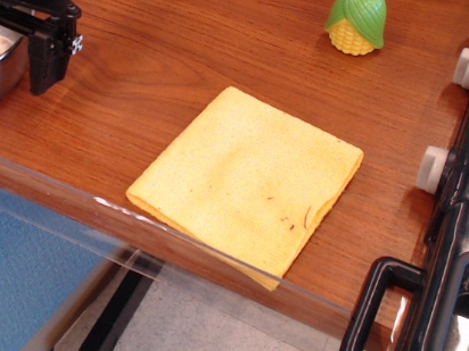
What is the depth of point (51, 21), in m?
0.417
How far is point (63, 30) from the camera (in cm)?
42.0
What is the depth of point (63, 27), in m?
0.419
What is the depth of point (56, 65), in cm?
44.6
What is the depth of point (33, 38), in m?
0.413
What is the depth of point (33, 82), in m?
0.434
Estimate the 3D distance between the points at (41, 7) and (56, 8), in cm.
0.9
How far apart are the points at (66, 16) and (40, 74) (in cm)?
4.6
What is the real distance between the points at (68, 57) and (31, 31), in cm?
3.0
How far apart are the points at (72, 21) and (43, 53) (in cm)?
2.7
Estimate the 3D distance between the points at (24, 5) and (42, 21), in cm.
2.1
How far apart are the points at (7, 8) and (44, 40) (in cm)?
4.5
